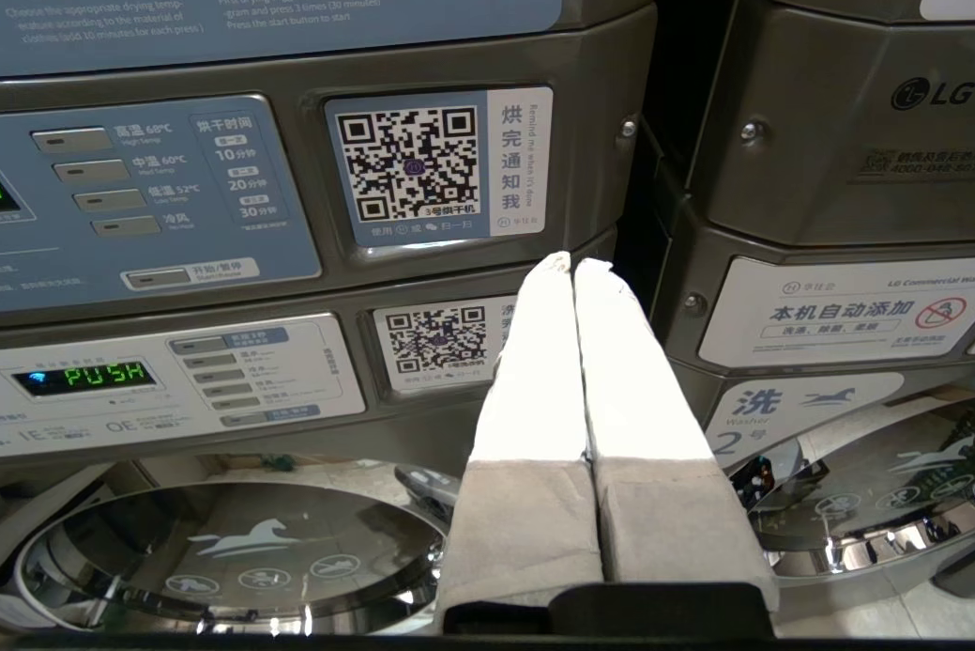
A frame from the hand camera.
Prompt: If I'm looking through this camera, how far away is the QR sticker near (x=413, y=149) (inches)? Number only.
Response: 11.2

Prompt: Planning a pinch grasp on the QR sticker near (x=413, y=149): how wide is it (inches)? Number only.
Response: 2.4

